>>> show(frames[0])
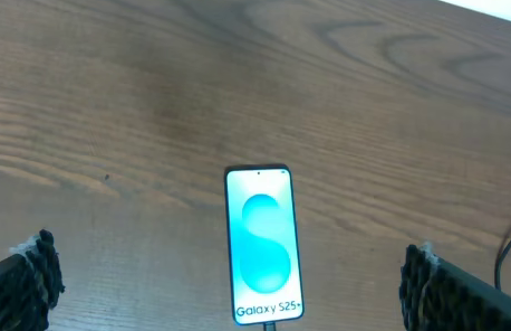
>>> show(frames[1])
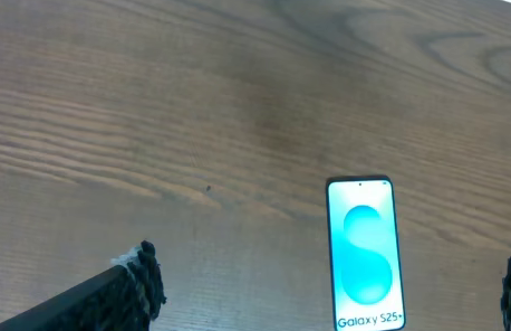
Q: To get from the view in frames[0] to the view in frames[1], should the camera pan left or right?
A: left
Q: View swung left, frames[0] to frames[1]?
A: yes
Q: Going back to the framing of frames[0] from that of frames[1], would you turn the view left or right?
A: right
